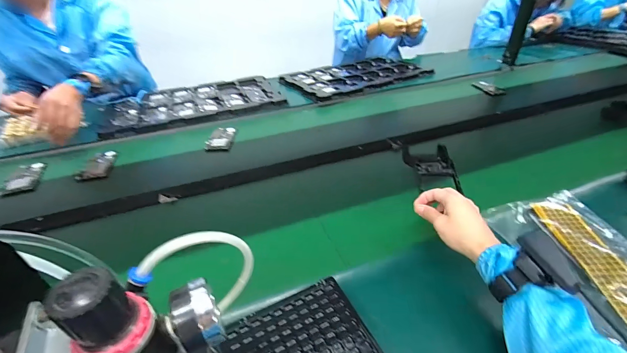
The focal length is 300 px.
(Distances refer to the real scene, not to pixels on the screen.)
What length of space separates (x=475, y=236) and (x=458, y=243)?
0.023 meters

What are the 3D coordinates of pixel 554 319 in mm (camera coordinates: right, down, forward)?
(247, 147, 312)

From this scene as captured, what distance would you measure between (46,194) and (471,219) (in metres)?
0.879

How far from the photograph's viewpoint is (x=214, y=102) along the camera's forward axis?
1011mm

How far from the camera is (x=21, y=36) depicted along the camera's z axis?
3.455 feet

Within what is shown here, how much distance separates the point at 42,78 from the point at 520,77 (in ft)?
6.205

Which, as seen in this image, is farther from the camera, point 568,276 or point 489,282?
point 489,282

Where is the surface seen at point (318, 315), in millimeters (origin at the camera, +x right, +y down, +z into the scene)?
(7, 174, 381)

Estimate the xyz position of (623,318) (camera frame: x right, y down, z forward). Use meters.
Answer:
(0.404, 0.185, 0.397)

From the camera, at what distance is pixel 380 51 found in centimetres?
156.5

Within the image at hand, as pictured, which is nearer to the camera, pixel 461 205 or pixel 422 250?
pixel 461 205

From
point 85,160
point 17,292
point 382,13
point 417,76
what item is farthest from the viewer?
point 382,13

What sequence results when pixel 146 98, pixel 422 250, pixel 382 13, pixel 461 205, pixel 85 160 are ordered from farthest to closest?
pixel 382 13 > pixel 146 98 > pixel 85 160 > pixel 422 250 > pixel 461 205

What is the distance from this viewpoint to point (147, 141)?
0.838m

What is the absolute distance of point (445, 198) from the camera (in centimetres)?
45.2

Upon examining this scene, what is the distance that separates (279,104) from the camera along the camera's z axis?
1.005 m

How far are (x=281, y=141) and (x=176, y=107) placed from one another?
0.421 meters

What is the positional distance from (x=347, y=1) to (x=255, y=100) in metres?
0.825

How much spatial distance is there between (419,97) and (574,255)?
0.751 m

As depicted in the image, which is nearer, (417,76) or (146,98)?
(146,98)

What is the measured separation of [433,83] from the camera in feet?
3.883

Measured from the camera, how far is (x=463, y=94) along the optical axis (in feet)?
3.543

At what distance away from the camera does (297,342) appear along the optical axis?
1.172 feet
